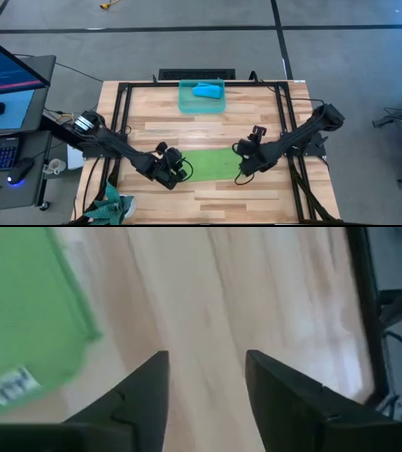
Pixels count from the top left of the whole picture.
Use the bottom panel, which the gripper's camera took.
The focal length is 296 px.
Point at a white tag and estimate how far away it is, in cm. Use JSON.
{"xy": [10, 385], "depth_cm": 17.0}
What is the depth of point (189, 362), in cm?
24.6
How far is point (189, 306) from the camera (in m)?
0.249
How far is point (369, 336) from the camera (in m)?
0.427
